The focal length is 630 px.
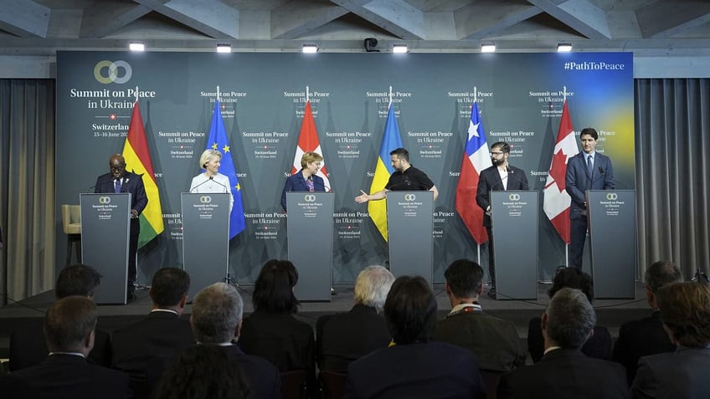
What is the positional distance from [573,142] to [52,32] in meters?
6.48

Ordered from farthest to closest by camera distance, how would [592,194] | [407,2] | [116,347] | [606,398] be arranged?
[407,2] → [592,194] → [116,347] → [606,398]

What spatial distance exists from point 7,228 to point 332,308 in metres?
4.85

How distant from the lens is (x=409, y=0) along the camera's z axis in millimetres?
7629

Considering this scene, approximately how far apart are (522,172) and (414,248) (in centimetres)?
173

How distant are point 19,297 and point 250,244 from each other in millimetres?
3085

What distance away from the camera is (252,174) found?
311 inches

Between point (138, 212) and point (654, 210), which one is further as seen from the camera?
point (654, 210)

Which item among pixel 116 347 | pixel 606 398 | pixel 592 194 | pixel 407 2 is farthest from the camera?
pixel 407 2

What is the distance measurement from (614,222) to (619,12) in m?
3.39

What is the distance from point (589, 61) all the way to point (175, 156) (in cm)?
538

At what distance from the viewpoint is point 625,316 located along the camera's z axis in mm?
5660

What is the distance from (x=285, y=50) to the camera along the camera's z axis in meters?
8.04

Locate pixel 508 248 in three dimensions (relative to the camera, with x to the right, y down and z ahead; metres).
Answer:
(1.43, 0.46, 5.88)

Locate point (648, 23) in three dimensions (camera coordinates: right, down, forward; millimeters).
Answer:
(3601, -2157, 7734)

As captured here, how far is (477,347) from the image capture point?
2822 millimetres

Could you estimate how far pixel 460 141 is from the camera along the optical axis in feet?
26.2

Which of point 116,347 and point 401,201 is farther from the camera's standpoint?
point 401,201

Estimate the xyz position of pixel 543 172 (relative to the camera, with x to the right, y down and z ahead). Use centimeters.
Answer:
(239, -34, 797)

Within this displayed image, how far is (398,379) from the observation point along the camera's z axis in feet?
6.87

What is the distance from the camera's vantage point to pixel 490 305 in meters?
5.72

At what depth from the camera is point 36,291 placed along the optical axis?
8078 mm
